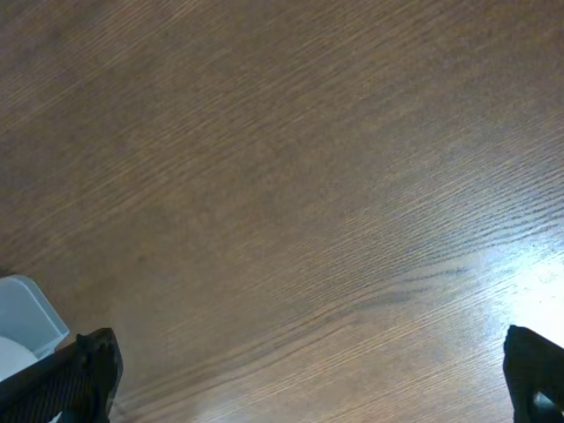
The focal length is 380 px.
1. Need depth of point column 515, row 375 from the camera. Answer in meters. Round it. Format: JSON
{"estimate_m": 0.08}
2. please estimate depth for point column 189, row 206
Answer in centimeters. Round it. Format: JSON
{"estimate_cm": 31}
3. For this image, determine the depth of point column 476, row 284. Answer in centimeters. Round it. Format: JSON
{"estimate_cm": 30}
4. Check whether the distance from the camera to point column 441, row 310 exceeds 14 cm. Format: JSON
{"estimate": true}
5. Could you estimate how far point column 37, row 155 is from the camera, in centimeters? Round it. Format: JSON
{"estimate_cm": 32}
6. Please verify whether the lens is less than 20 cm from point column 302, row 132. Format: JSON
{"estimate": false}
